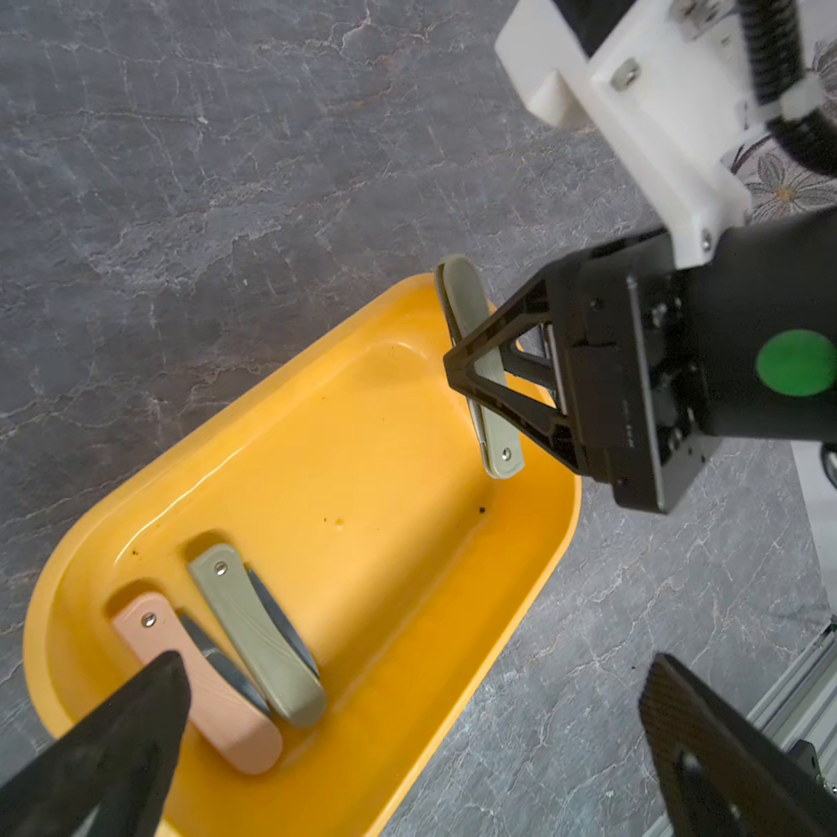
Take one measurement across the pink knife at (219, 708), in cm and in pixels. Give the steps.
Real size ≈ 9.9 cm
Opposite edges: (130, 604), (270, 767)
Size in the image = √((270 - 130)² + (767 - 604)²) = 215 px
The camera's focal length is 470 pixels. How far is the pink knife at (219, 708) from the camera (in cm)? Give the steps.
Depth = focal length × real size / size in the image = 470 × 9.9 / 215 = 21.6 cm
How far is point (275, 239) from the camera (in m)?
0.267
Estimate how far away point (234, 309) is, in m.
0.252
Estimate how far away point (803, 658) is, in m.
0.512
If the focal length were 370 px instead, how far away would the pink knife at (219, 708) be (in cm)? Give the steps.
Depth = focal length × real size / size in the image = 370 × 9.9 / 215 = 17.0 cm
